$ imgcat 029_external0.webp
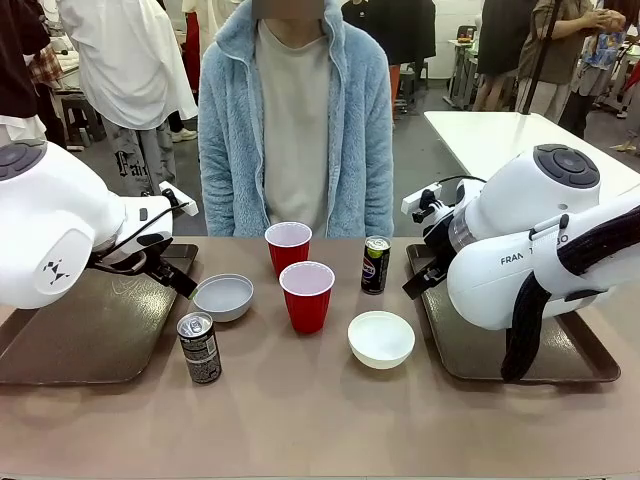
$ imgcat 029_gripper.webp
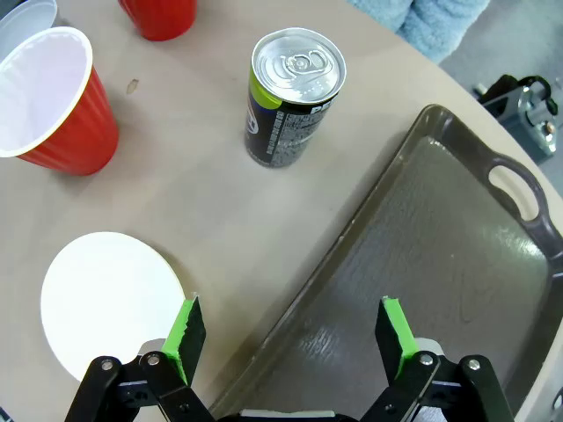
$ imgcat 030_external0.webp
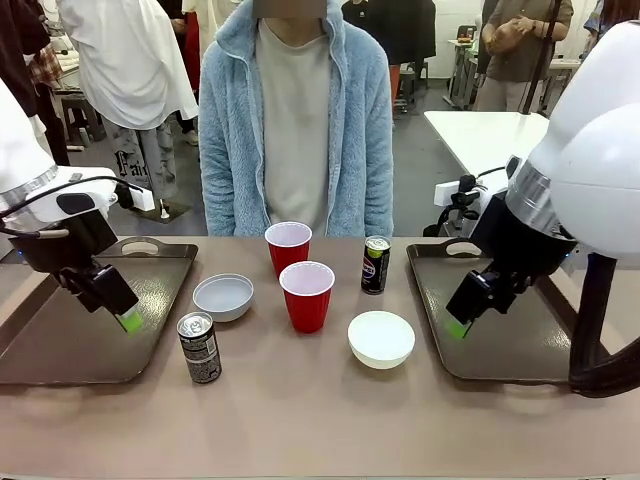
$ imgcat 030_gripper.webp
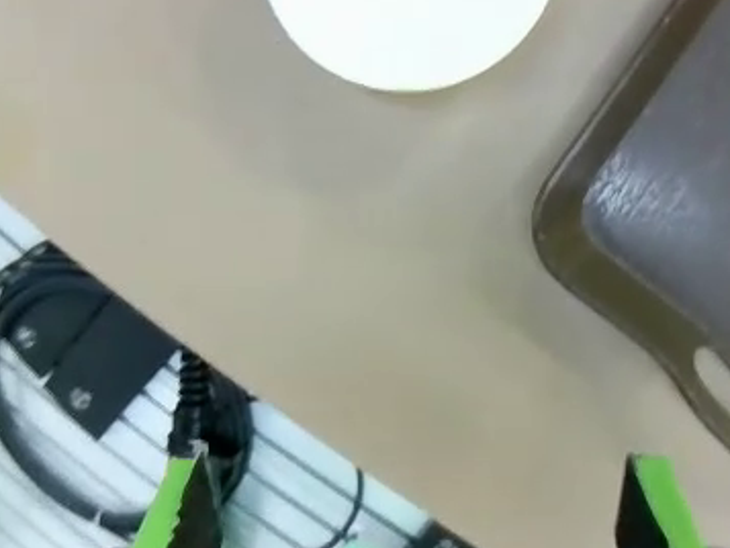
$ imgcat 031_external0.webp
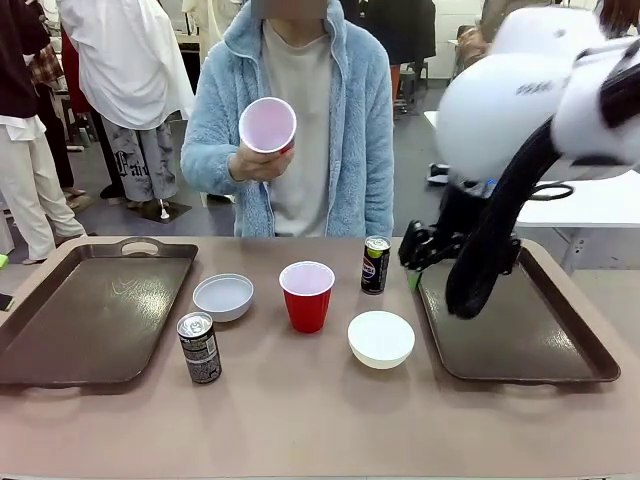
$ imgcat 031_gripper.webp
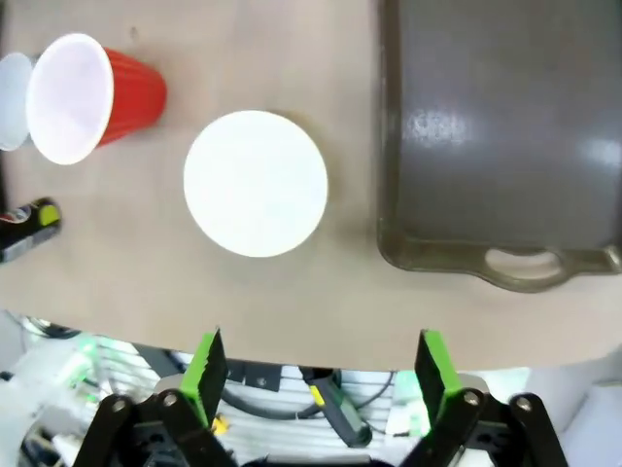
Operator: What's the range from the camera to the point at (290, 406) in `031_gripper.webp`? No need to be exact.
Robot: 59 cm
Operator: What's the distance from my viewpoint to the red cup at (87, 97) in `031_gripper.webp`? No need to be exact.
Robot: 19 cm
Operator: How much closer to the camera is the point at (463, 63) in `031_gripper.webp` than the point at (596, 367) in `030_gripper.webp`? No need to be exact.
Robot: 8 cm
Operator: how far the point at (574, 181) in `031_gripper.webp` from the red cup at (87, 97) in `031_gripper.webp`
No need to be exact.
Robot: 41 cm
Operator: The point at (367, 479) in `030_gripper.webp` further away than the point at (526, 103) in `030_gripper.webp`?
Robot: yes
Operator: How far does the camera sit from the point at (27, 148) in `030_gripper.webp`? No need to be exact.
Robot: 35 cm
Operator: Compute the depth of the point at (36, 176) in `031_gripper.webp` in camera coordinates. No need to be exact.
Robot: 34 cm
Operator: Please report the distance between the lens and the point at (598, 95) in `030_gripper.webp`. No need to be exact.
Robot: 30 cm
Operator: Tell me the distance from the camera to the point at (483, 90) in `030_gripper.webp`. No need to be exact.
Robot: 31 cm
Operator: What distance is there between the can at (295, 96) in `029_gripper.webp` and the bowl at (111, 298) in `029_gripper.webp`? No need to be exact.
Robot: 17 cm
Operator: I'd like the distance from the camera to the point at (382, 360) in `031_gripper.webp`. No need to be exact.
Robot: 36 cm
